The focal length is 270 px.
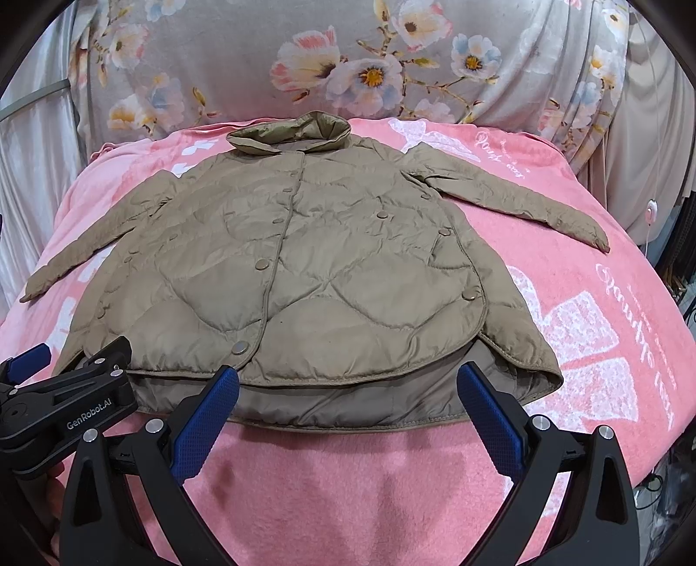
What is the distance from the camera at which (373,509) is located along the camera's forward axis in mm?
133

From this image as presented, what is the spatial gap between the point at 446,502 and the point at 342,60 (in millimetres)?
800

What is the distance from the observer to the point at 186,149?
564 mm

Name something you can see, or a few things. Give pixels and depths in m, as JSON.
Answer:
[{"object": "script", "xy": [500, 155], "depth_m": 0.614}, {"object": "pink blanket", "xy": [348, 479], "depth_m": 0.148}]

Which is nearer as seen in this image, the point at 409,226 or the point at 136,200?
the point at 409,226

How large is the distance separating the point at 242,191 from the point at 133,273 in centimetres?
19.6

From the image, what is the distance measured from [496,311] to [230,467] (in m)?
0.234

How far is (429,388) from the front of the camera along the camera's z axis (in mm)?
167

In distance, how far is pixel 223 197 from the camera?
1.145 ft

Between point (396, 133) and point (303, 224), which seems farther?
point (396, 133)

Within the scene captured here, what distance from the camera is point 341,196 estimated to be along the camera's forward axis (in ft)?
1.116

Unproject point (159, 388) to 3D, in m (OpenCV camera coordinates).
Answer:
(-0.142, 0.072, 0.156)

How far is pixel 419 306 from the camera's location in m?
0.205

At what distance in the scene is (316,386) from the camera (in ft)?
0.536

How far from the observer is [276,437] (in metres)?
0.166

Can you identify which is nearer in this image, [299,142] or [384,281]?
[384,281]

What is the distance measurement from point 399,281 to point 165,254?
0.256 m

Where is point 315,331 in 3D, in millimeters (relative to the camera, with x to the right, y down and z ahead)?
(-24, 27, 184)
